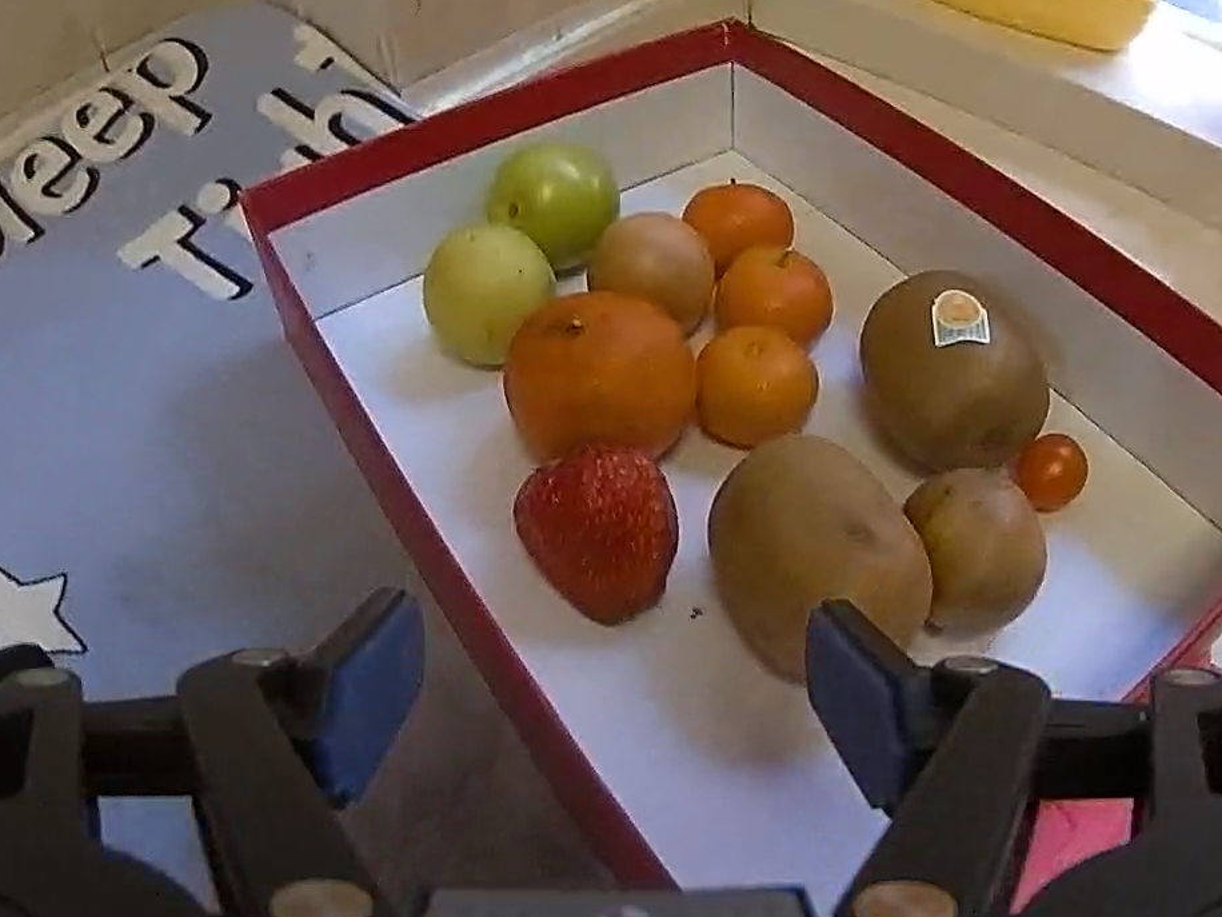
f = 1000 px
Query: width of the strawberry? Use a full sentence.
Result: Width-wise, the strawberry comes in at 0.041 m.
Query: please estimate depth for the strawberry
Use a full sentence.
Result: The depth of the strawberry is 0.259 m.
